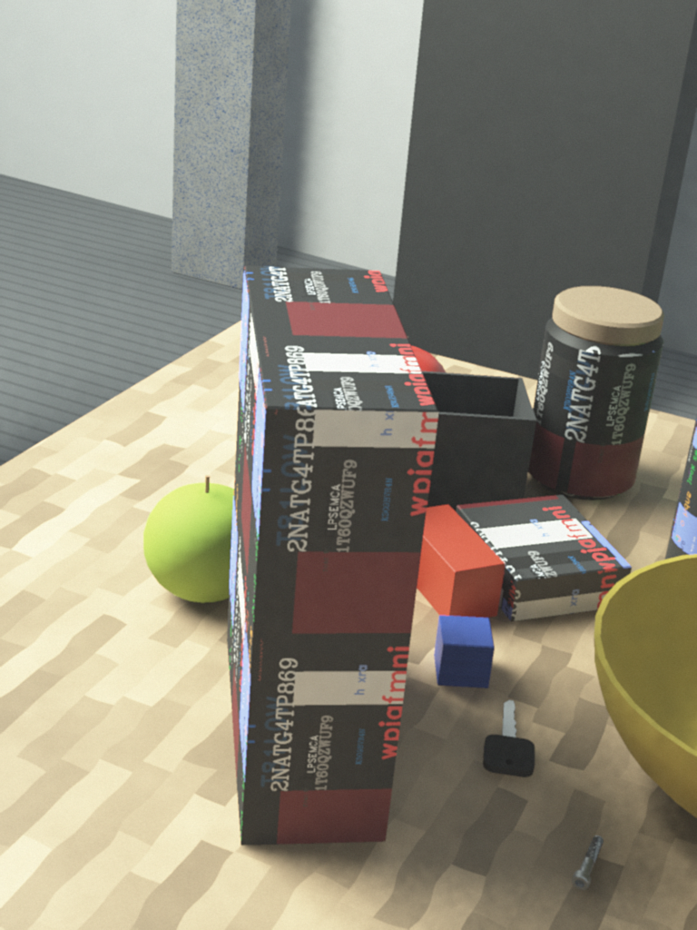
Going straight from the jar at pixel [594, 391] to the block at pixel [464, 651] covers 24 cm.
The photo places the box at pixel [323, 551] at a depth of 51 cm.
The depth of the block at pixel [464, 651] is 68 cm.
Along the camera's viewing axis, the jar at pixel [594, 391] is 84 cm out.
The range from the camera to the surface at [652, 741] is 56 cm.
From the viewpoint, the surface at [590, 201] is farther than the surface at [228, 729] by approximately 200 cm.
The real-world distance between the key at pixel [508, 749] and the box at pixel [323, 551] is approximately 19 cm.
